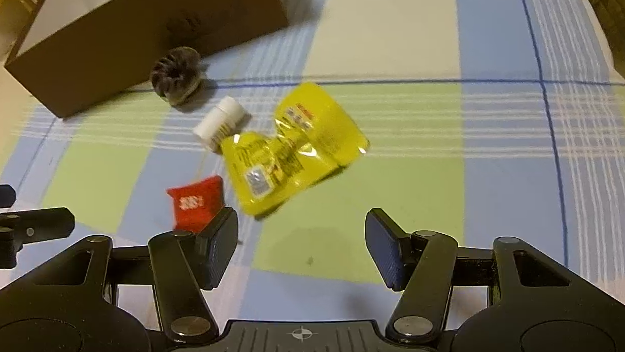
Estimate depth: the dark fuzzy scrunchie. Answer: 15.3 inches
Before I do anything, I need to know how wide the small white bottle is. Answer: 1.2 inches
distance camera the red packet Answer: 11.2 inches
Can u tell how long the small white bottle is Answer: 1.9 inches
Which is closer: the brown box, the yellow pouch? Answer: the yellow pouch
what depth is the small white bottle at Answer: 13.0 inches
